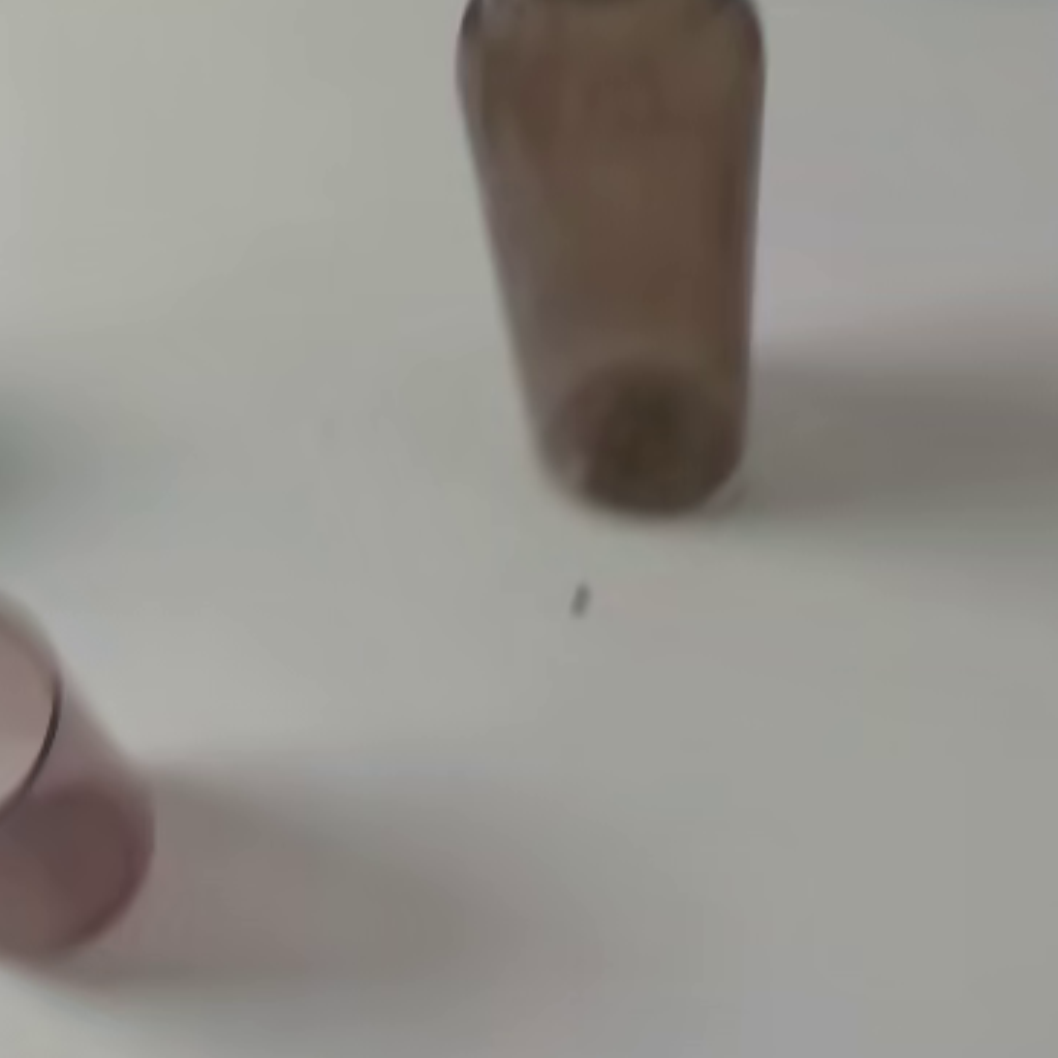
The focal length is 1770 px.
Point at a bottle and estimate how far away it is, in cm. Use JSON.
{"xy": [611, 45], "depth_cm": 35.4}
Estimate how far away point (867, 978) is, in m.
0.43
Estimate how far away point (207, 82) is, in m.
0.61
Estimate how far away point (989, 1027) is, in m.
0.42
